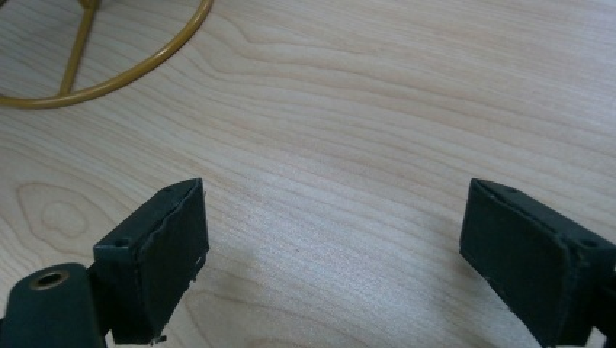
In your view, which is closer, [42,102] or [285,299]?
[285,299]

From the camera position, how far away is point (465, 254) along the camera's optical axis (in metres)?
0.103

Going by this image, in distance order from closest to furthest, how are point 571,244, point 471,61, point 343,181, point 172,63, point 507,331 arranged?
point 571,244, point 507,331, point 343,181, point 471,61, point 172,63

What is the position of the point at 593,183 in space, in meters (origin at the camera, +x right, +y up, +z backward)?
(0.105, -0.003, -0.114)

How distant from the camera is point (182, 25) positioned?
181 millimetres

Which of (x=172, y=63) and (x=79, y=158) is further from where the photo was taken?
(x=172, y=63)

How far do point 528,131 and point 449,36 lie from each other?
0.061 m

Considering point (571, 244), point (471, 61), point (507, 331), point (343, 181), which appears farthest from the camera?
point (471, 61)

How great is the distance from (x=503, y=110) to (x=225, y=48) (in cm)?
13.7

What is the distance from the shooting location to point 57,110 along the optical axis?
16.0 centimetres

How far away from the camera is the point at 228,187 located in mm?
130

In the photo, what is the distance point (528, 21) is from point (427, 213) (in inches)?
4.60

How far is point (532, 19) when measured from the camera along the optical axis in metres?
0.153

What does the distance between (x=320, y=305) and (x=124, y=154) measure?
109mm

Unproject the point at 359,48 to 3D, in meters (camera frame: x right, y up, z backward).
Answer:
(0.026, 0.063, -0.157)

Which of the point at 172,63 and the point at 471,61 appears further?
the point at 172,63

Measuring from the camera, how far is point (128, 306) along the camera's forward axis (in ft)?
0.206

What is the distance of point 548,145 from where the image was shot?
123 millimetres

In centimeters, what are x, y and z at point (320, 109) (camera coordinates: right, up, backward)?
(0.6, 3.0, -14.3)

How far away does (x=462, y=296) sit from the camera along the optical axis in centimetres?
10.3

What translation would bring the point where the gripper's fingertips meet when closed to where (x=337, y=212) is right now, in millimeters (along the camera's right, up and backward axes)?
(3, -6, -8)

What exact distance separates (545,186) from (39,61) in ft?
0.850

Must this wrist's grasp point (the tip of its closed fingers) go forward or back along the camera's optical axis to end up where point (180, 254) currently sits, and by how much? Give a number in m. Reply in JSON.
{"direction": "back", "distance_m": 0.034}

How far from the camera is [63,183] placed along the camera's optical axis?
0.140 m

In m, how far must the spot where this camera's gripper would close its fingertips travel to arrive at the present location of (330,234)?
0.014

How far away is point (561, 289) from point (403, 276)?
51 mm

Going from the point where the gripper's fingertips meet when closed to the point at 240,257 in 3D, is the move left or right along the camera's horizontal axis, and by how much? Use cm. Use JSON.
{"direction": "left", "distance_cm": 3.4}
